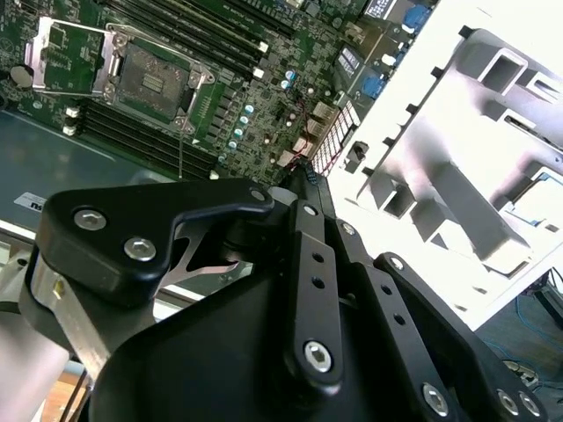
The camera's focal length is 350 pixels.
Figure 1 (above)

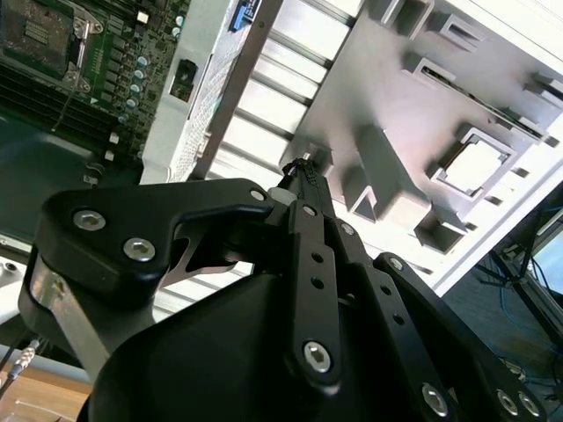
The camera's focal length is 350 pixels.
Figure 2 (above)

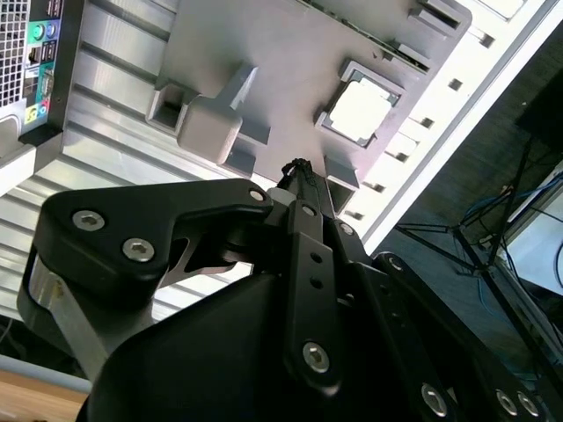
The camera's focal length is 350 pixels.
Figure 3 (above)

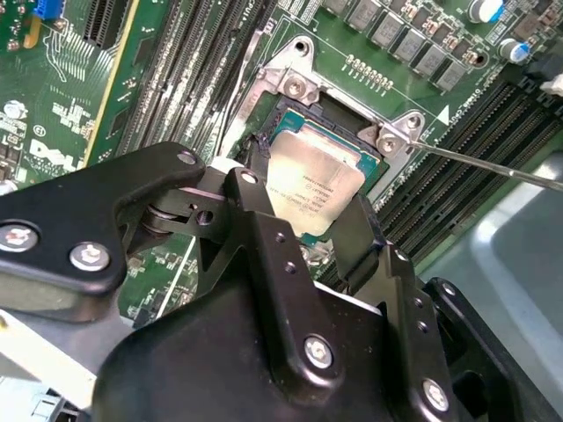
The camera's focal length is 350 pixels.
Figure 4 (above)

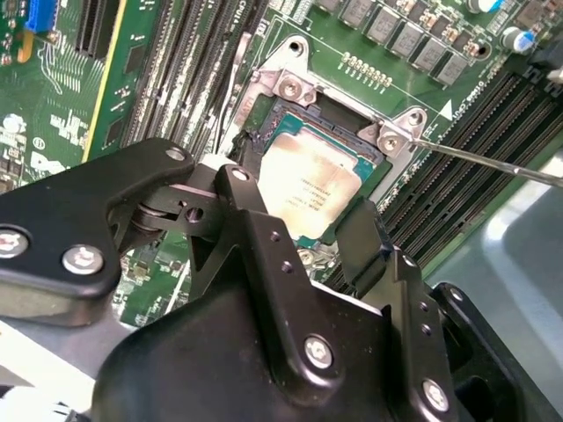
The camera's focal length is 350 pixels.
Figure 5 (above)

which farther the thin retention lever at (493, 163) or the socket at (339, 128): The socket
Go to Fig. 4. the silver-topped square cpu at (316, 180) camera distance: 6.0 inches
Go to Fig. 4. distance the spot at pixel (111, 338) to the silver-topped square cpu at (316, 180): 4.2 inches
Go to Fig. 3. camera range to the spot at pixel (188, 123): 7.3 inches
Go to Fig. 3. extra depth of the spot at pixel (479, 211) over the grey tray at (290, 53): 36.6 inches
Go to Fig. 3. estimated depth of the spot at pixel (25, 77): 10.5 inches
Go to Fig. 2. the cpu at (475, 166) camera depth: 13.7 inches
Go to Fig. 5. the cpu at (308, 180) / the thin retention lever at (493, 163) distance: 2.7 inches
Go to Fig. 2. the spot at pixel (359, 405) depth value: 2.7 inches
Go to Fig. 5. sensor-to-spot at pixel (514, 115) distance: 5.5 inches
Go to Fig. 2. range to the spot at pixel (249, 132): 14.2 inches
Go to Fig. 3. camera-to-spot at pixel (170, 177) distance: 14.5 inches
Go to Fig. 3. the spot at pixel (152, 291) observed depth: 3.0 inches
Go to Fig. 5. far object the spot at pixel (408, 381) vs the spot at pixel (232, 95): The spot at pixel (232, 95)
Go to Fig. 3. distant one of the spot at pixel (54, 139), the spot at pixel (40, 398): The spot at pixel (40, 398)
